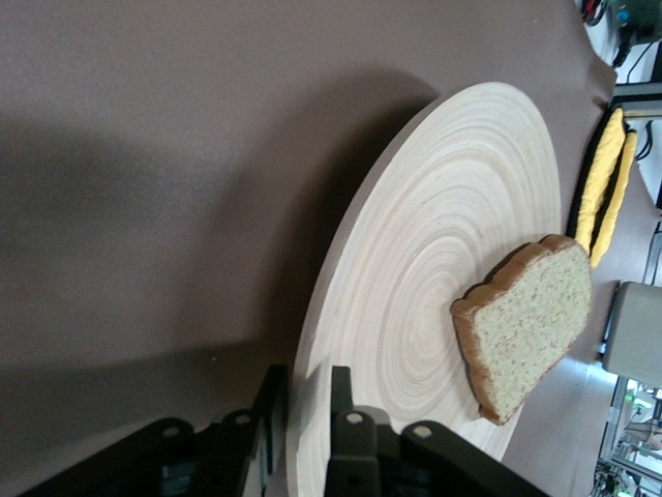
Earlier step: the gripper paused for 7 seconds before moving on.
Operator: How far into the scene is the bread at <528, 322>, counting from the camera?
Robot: approx. 12.6 in
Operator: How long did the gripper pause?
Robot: The gripper paused for 7 seconds.
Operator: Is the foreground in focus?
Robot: Yes, the foreground looks fairly sharp.
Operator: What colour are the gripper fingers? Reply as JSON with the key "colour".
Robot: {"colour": "black"}
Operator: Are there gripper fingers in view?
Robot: Yes, there are.
